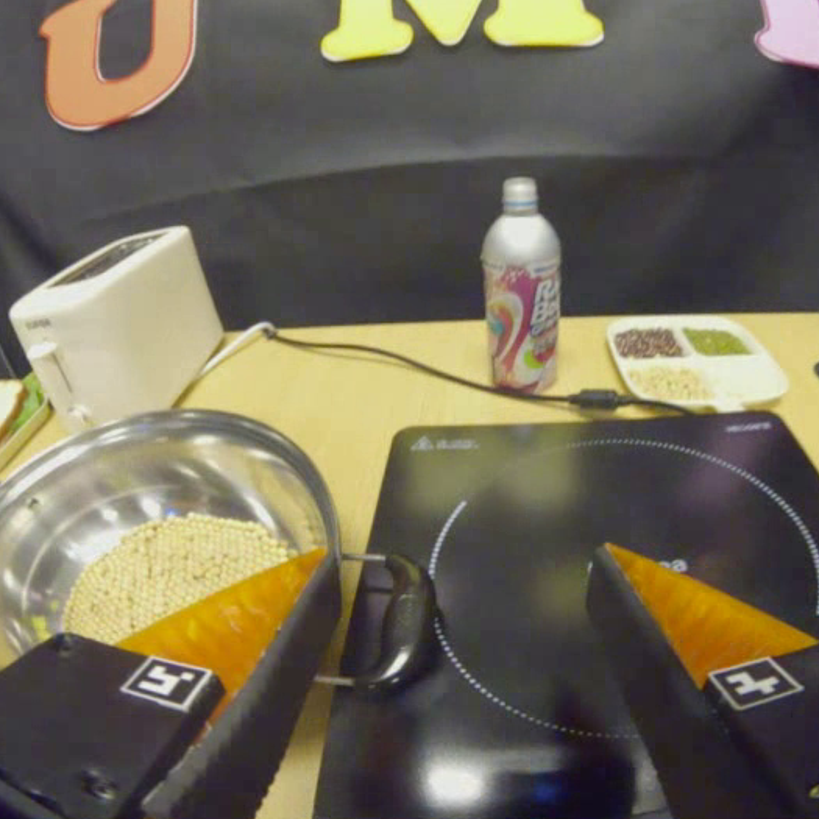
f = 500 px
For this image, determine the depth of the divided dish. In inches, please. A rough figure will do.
18 inches
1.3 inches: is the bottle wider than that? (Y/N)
Y
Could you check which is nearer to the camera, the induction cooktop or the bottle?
The induction cooktop
